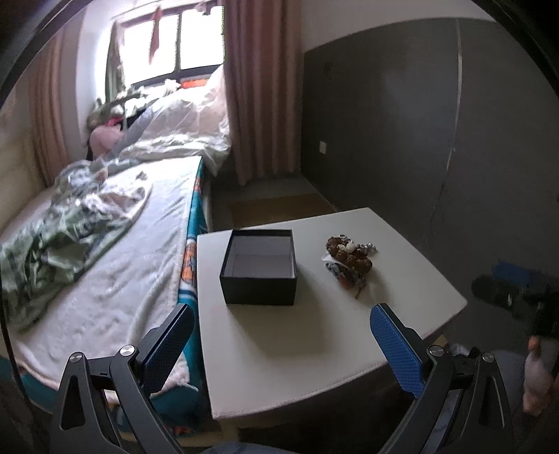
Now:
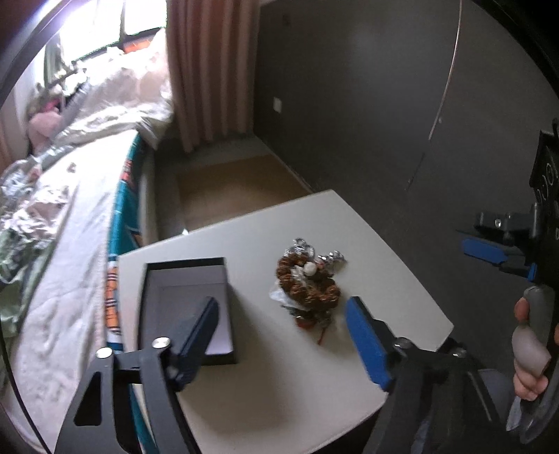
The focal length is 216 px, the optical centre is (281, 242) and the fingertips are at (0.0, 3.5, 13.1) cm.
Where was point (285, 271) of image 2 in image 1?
[333, 243]
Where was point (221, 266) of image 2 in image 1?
[289, 237]
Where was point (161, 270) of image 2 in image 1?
[240, 237]
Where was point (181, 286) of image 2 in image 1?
[252, 255]
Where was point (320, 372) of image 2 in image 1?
[356, 319]
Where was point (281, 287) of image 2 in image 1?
[329, 254]
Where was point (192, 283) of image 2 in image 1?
[261, 252]
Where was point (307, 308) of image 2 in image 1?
[348, 266]
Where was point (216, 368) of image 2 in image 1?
[273, 308]
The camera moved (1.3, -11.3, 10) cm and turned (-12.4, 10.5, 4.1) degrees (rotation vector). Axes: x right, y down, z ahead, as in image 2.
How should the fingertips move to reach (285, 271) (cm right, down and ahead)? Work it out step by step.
Match in image 1: (333, 243)
Lens distortion: small
Corrected for the turn = (333, 243) rotated by (12.4, -10.5, -4.1) degrees = (291, 194)
Disparity in y = 194 - 271 = -77 px
Pixels from centre = 194 - 242 = -48 px
Depth = (focal length * move down - pixels from centre * move ahead) / disparity = (216 * (-11.3) - (-48) * 10) / (-77) = (-2440.8 - (-480)) / (-77) = -1960.8 / (-77) = 25.5 cm
Right of the camera = (x - centre x) * depth / focal length = (285 - 281) * 25.5 / 216 = 0.5 cm
Down from the camera = (y - centre y) * depth / focal length = (271 - 242) * 25.5 / 216 = 3.4 cm
From the fingertips = (right, down, depth) - fingertips = (0.5, 3.4, 25.5) - (0.0, 3.5, 13.1) = (0.5, -0.1, 12.4) cm
Would the fingertips close on that exact spot? no
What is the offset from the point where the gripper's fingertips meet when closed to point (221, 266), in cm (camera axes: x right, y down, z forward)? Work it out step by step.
Match in image 1: (289, 237)
Lens distortion: small
Corrected for the turn = (289, 237) rotated by (12.4, -10.5, -4.1) degrees = (247, 190)
Disparity in y = 190 - 266 = -76 px
Pixels from centre = 190 - 242 = -52 px
Depth = (focal length * move down - pixels from centre * move ahead) / disparity = (216 * (-11.3) - (-52) * 10) / (-76) = (-2440.8 - (-520)) / (-76) = -1920.8 / (-76) = 25.3 cm
Right of the camera: about -7.2 cm
Down from the camera: about 2.9 cm
From the fingertips = (right, down, depth) - fingertips = (-7.2, 2.9, 25.3) - (0.0, 3.5, 13.1) = (-7.2, -0.6, 12.2) cm
Would the fingertips close on that exact spot? no
